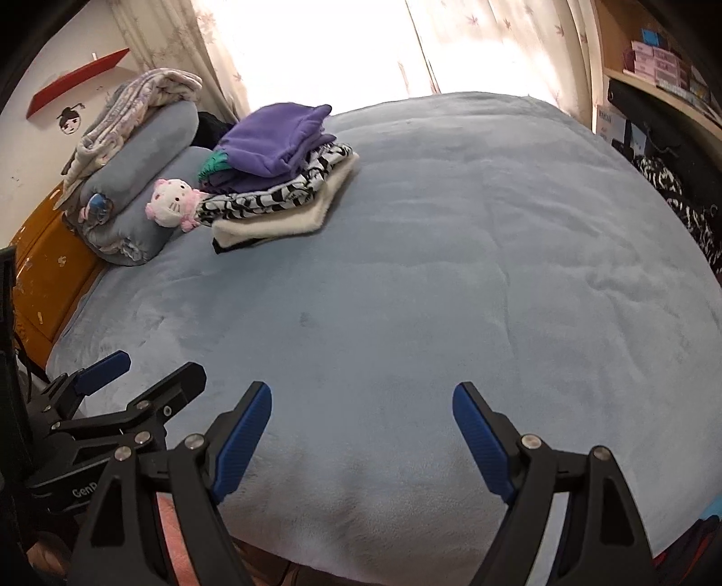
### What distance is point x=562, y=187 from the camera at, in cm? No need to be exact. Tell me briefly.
The range from the camera to point x=562, y=187 is 39 centimeters.

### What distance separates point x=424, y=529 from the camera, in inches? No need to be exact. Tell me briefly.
Measured from the camera, point x=424, y=529 is 7 inches away.

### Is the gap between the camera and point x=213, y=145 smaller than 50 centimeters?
no

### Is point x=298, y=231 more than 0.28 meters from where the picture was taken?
yes

